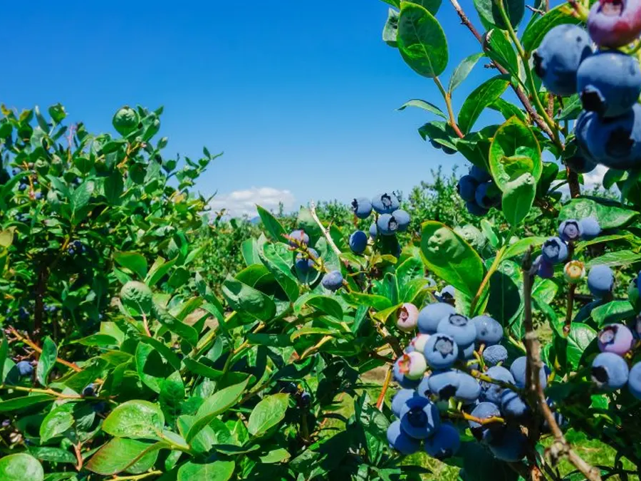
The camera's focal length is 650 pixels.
### width of the green leaf seen at [121, 455]? Measure in meters. Reply in plain English.
The real-world width of the green leaf seen at [121, 455] is close to 0.024 m.

